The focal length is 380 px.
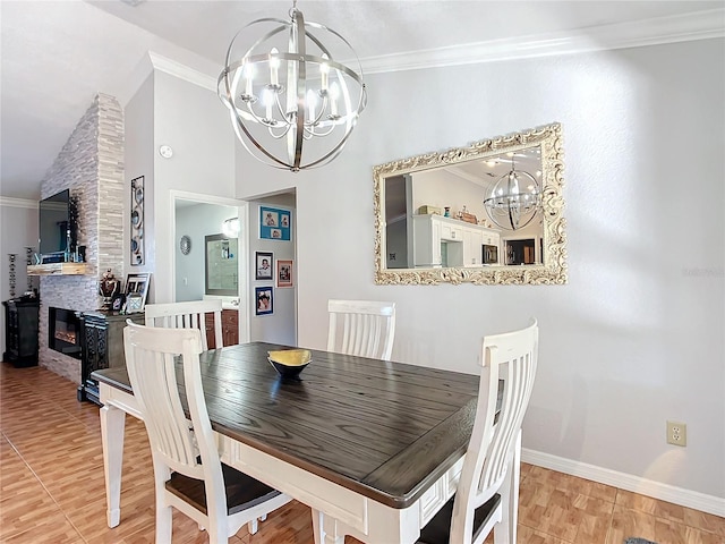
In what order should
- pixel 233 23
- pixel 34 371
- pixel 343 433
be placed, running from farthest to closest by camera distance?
pixel 34 371, pixel 233 23, pixel 343 433

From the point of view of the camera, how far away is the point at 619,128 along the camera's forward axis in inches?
84.5

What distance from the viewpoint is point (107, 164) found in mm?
4062

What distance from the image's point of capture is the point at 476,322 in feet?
8.66

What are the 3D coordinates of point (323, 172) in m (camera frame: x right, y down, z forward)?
(-0.36, -0.90, 3.49)

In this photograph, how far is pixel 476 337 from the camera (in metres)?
2.66

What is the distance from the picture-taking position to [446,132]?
2750 millimetres

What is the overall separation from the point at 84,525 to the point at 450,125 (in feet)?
10.4

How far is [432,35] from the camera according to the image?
256cm

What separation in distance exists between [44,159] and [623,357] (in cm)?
668

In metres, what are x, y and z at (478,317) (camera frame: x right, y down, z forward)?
(0.80, 0.32, 2.63)

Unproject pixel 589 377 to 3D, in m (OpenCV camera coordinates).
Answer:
(1.35, 0.63, 2.27)

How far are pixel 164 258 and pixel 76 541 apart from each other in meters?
2.41

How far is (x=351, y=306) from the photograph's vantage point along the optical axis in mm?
2408

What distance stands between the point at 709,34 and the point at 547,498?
2.54 m

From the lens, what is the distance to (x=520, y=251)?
8.07 ft

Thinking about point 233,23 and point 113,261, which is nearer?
point 233,23

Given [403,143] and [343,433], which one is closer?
[343,433]

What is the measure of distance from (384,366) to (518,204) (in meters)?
1.39

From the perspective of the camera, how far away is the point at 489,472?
118 cm

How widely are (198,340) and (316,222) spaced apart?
2419mm

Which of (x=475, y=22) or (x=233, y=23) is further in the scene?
(x=233, y=23)

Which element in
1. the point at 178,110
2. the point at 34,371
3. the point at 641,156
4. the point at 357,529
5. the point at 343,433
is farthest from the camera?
the point at 34,371
